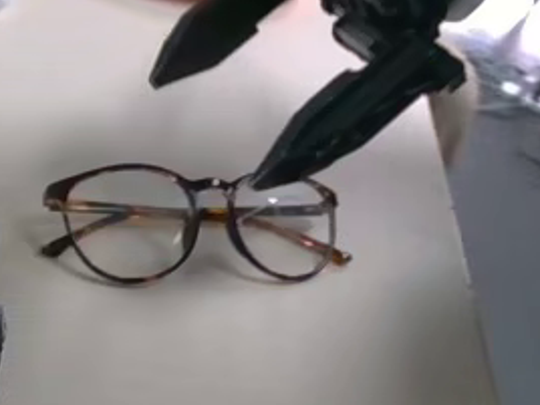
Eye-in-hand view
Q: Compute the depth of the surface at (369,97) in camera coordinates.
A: 28.9 cm
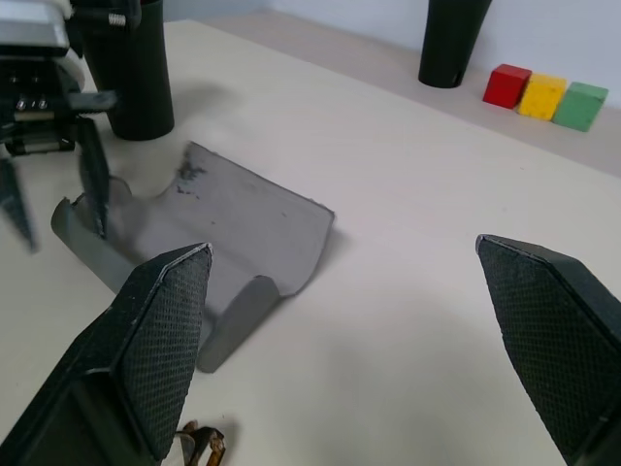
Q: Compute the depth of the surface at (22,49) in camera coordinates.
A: 20.6 cm
